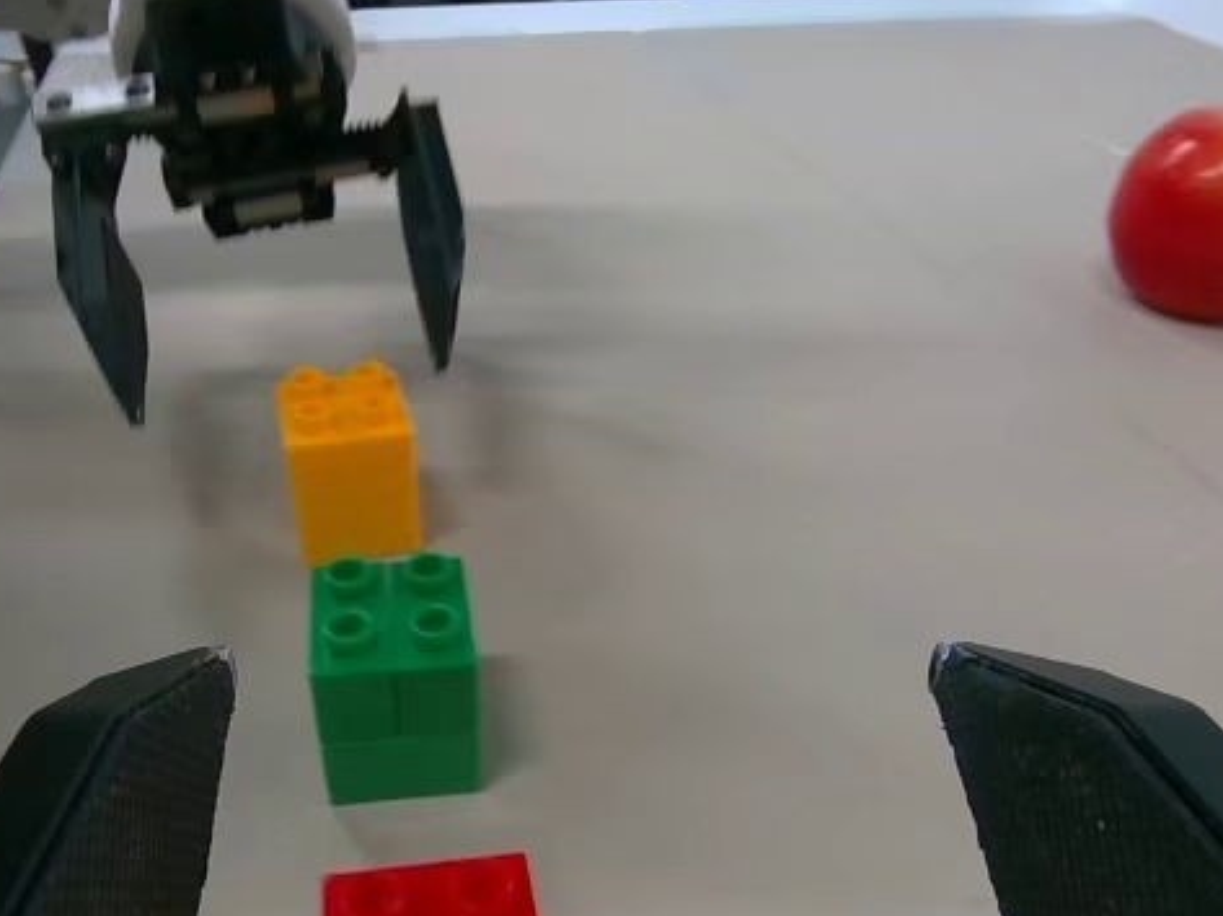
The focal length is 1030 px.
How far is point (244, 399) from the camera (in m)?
0.330
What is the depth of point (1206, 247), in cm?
36.9
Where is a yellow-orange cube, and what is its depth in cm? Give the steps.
Pixel: (350, 433)
Opposite edges: (288, 469), (414, 454)
Size in pixels = sqrt((414 - 288)^2 + (469 - 454)^2) = 127 px
True size: about 3.1 cm
Distance = focal length * true size / size in pixels = 1030 * 3.1 / 127 = 25.1 cm
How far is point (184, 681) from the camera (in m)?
0.089
